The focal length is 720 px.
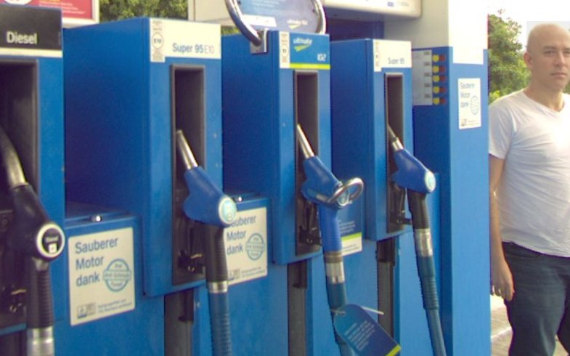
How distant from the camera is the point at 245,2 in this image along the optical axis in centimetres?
163

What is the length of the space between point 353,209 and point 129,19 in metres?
9.57

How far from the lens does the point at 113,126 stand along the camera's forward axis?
2085mm

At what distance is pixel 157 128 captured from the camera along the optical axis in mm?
2054

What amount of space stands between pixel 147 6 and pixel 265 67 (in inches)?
11.9

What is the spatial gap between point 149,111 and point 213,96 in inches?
9.5

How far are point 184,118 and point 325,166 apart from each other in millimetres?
16460

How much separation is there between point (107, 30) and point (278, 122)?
73cm

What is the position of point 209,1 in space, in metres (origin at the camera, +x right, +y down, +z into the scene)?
(-0.17, -0.40, 1.66)

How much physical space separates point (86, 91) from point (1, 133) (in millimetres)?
378

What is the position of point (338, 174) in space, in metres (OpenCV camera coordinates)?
(1.11, -0.10, 16.21)

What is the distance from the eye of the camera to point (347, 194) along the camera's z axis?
41.1 ft

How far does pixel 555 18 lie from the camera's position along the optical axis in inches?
121

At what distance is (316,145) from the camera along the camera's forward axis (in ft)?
91.7

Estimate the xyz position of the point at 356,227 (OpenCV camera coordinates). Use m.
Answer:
(0.85, 0.57, 9.38)

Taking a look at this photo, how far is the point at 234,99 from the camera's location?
1.74 metres

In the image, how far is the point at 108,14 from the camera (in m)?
1.54

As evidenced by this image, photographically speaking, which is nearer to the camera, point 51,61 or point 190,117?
point 51,61

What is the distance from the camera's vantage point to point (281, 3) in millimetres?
1816
